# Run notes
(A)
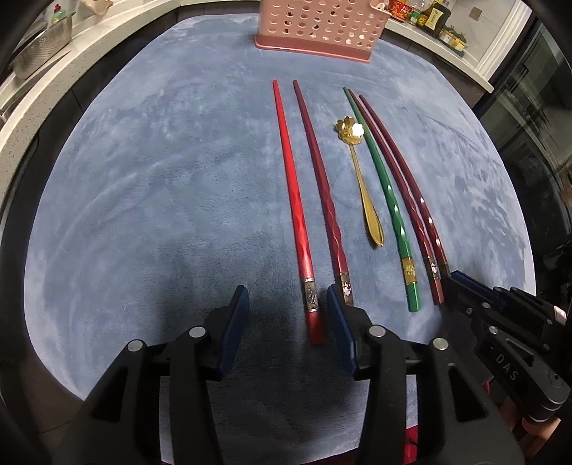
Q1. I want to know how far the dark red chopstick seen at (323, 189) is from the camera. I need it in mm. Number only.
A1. 153

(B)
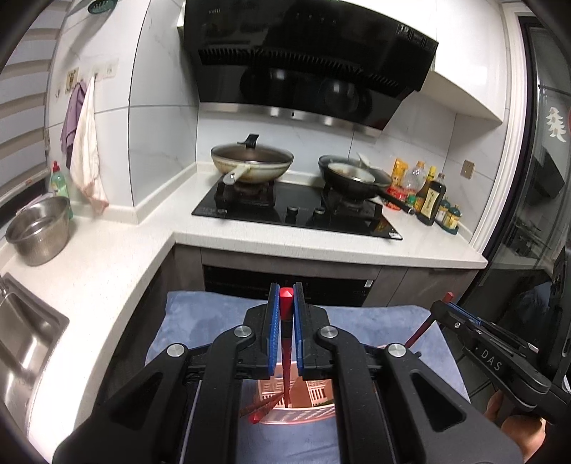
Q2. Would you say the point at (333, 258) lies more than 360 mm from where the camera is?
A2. yes

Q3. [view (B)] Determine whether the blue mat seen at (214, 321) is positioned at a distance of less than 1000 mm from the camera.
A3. yes

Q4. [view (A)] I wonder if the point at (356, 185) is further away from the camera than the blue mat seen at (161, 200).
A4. yes

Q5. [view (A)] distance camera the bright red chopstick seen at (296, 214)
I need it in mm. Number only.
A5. 144

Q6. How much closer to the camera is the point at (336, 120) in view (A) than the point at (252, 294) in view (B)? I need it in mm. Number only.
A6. 545

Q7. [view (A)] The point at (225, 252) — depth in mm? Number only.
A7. 130

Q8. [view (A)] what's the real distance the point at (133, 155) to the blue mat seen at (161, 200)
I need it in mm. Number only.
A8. 60

